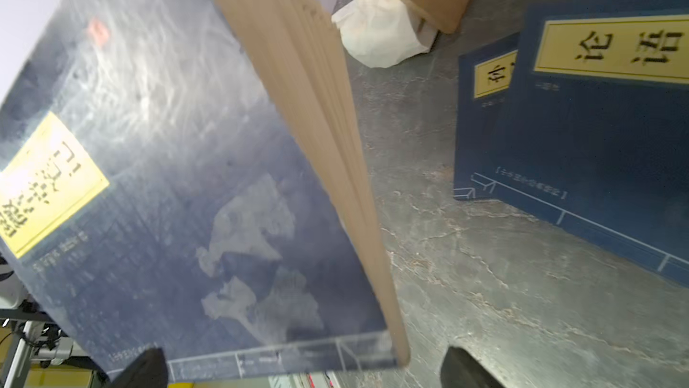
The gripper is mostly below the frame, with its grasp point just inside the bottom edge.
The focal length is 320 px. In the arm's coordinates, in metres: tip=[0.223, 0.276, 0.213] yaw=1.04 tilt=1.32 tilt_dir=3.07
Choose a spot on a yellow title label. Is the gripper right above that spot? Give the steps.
Yellow title label: at (494, 71)
Where the gripper would land: (606, 383)
Gap right in the image ≈ 0.022 m (measured parallel to the ground, though from here the point appears left of the landing spot)
Gap up in the image ≈ 0.213 m
Image right, in the arm's axes = (cos(yaw), sin(yaw)) = (cos(1.04), sin(1.04)) = (0.506, 0.862)
Image up, in the arm's axes = (-sin(yaw), cos(yaw)) = (-0.862, 0.506)
Move = gap right · image right + gap up · image up = 0.022 · (0.506, 0.862) + 0.213 · (-0.862, 0.506) = (-0.172, 0.127) m
New position = tip + move = (0.223, 0.276) + (-0.172, 0.127) = (0.051, 0.403) m
Distance to move = √((-0.172)² + 0.127²) = 0.214 m
Lined up (within 0.02 m)? 0.214 ≥ 0.02, so no
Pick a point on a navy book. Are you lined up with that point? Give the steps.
Navy book: at (169, 235)
Where the gripper would land: (606, 383)
Gap right in the image ≈ -0.023 m
Gap up in the image ≈ 0.039 m
Image right, in the arm's axes = (cos(yaw), sin(yaw)) = (cos(1.04), sin(1.04)) = (0.506, 0.862)
Image up, in the arm's axes = (-sin(yaw), cos(yaw)) = (-0.862, 0.506)
Move = gap right · image right + gap up · image up = -0.023 · (0.506, 0.862) + 0.039 · (-0.862, 0.506) = (-0.045, 0.000) m
New position = tip + move = (0.223, 0.276) + (-0.045, 0.000) = (0.178, 0.276) m
Distance to move = √((-0.045)² + 0.000²) = 0.045 m
Lined up (within 0.02 m)? 0.045 ≥ 0.02, so no
